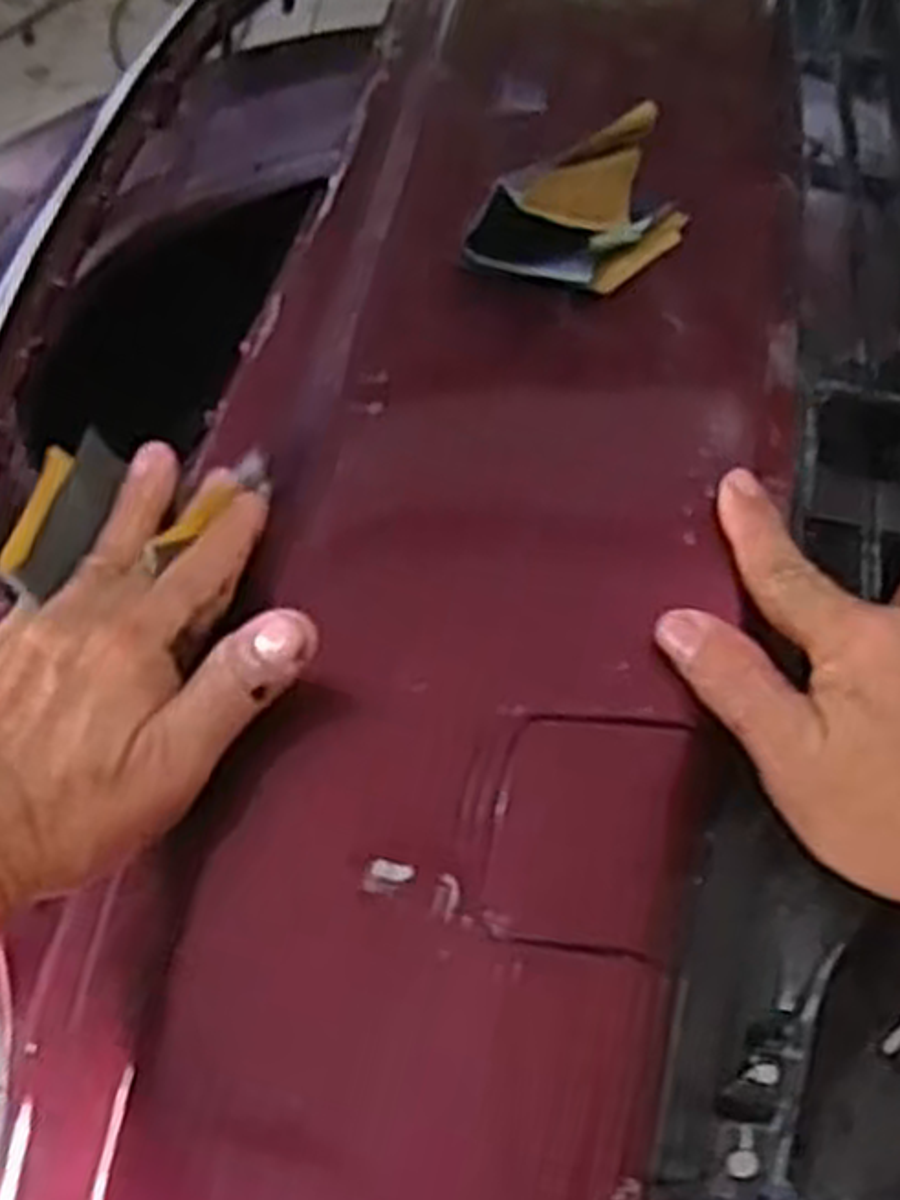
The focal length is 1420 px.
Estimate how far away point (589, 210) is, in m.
0.527
